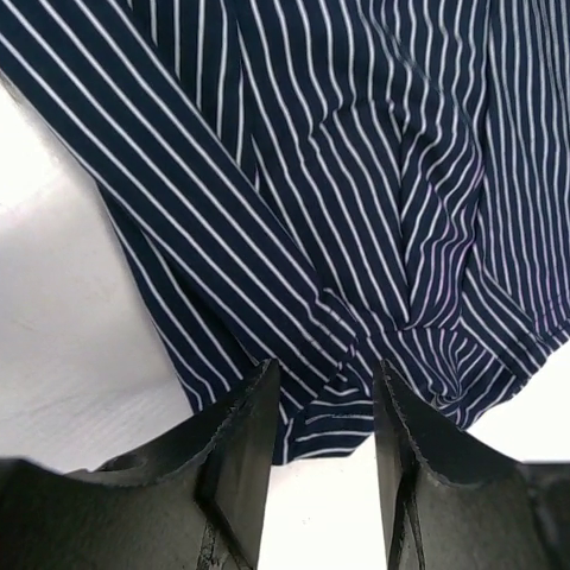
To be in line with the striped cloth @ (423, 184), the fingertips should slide 35 mm to the right.
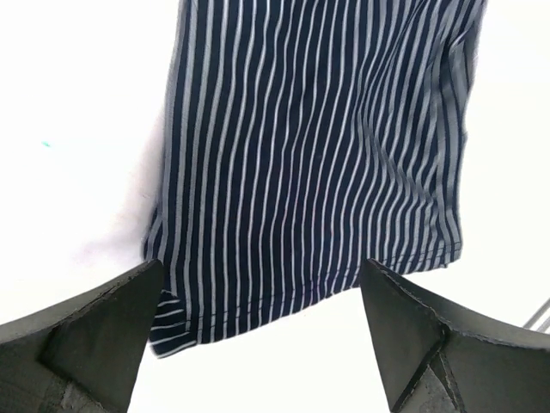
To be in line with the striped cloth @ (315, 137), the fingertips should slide 28 mm to the right.
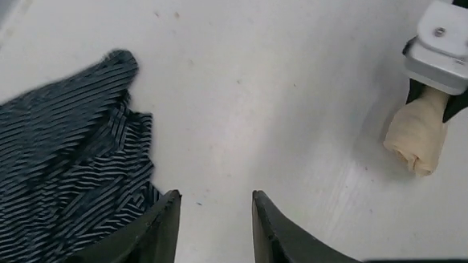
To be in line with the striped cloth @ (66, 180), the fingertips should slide 192 mm to the left.
